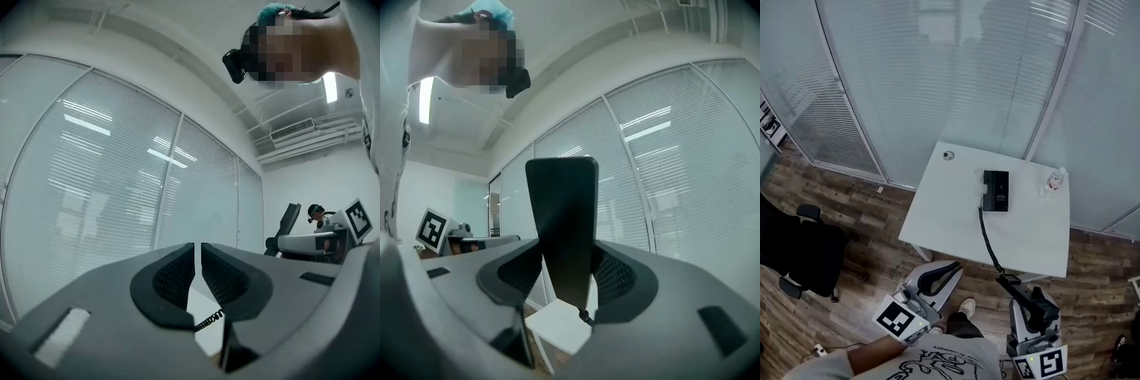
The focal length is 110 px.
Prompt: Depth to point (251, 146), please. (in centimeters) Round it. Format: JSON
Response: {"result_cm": 212}

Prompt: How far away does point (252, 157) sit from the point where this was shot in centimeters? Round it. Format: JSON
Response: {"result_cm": 204}

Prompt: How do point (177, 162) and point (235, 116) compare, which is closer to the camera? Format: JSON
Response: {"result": "point (177, 162)"}

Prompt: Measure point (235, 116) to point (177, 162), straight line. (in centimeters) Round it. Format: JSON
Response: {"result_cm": 189}

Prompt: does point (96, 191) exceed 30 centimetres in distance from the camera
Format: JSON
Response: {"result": true}

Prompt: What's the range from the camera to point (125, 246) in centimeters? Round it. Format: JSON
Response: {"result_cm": 63}

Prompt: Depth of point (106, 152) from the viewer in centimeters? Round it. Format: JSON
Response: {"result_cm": 64}

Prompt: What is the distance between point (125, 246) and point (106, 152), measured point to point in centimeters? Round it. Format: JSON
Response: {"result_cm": 64}

